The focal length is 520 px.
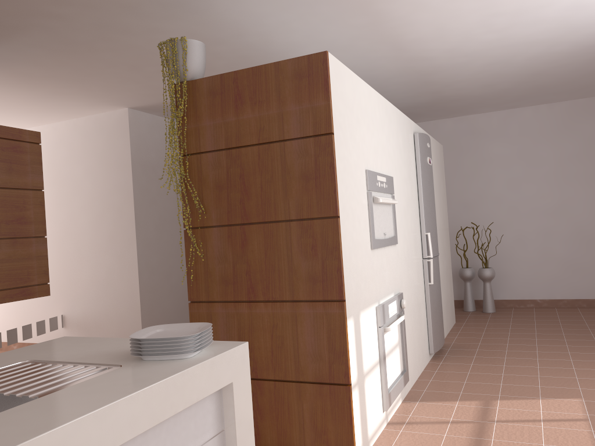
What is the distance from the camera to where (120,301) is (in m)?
5.24

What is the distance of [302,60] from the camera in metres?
2.52

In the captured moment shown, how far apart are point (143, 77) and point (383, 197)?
2337 mm

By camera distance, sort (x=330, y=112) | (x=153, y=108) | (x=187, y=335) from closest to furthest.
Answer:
(x=187, y=335) < (x=330, y=112) < (x=153, y=108)

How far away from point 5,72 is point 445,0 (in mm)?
3214

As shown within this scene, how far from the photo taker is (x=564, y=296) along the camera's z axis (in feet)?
20.6

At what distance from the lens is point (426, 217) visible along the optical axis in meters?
4.31

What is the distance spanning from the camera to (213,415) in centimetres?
153

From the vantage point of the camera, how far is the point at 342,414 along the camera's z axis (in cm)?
246

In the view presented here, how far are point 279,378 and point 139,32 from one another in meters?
2.34

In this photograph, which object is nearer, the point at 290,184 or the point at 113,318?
the point at 290,184

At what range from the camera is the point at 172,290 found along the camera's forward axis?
5616 mm

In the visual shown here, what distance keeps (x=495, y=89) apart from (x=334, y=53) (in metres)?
2.34

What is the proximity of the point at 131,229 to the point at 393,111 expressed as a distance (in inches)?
115

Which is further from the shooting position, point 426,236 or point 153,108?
point 153,108

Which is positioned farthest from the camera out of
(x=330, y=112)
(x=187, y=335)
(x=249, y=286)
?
(x=249, y=286)

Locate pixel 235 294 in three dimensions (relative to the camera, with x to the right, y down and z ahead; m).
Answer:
(-0.33, 0.37, 2.69)

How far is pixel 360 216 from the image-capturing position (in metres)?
2.78

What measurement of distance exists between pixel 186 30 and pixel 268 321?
1.98 m

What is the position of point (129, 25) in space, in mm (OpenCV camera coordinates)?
(-1044, -1233, 3210)

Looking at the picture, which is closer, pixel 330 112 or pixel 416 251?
pixel 330 112

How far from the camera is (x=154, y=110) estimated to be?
5.33 metres

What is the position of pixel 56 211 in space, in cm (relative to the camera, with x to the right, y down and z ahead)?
(-261, -13, 559)
